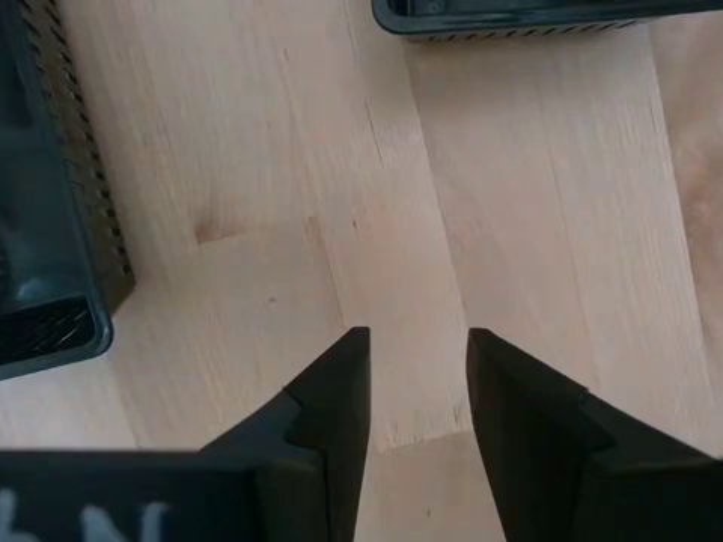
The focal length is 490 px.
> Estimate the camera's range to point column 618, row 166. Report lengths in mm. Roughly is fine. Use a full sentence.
From where the picture was taken, point column 618, row 166 is about 183 millimetres away.
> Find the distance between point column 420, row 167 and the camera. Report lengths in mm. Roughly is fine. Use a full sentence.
In this image, the depth of point column 420, row 167 is roughly 183 millimetres.
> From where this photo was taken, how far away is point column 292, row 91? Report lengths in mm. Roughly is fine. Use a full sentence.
The distance from the camera to point column 292, row 91 is 181 millimetres.
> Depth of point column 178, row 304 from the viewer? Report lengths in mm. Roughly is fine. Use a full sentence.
Looking through the camera, point column 178, row 304 is about 187 millimetres away.
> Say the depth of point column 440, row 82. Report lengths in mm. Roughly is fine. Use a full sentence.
The picture puts point column 440, row 82 at a depth of 181 millimetres.
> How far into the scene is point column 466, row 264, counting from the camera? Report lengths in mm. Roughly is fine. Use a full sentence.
Looking through the camera, point column 466, row 264 is about 186 millimetres away.
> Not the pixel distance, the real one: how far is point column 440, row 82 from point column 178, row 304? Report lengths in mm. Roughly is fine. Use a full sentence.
Measured point to point, point column 440, row 82 and point column 178, row 304 are 130 millimetres apart.
